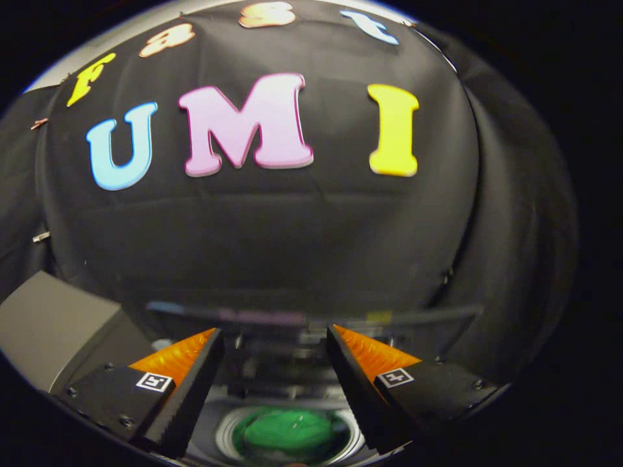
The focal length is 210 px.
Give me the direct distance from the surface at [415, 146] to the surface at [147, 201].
901 mm.
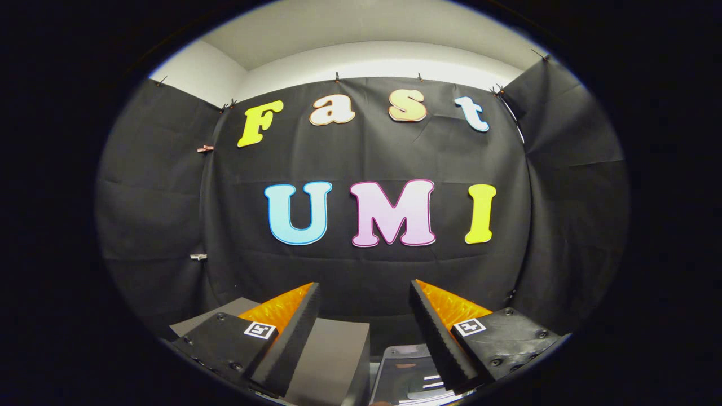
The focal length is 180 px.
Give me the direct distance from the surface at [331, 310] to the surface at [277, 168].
779 mm.
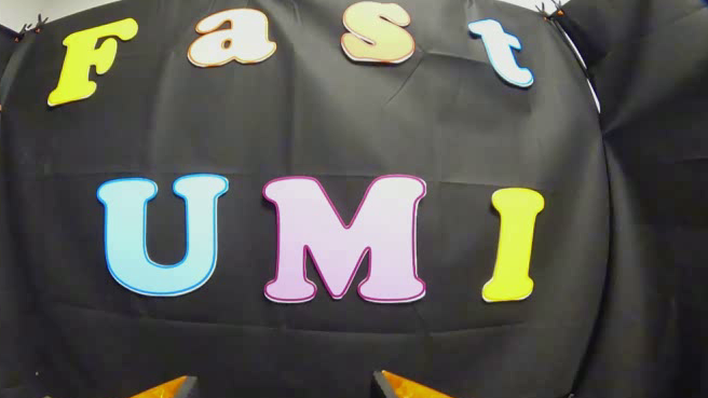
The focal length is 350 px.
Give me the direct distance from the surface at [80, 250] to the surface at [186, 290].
296 mm.
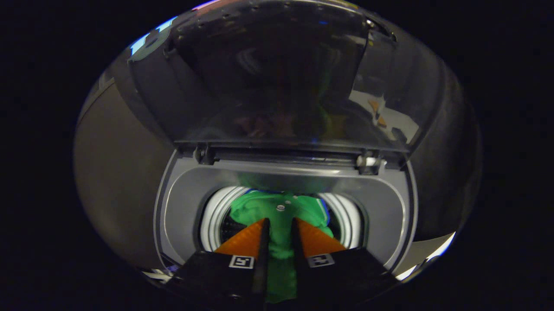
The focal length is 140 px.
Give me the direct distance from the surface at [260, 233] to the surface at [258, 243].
19 mm.
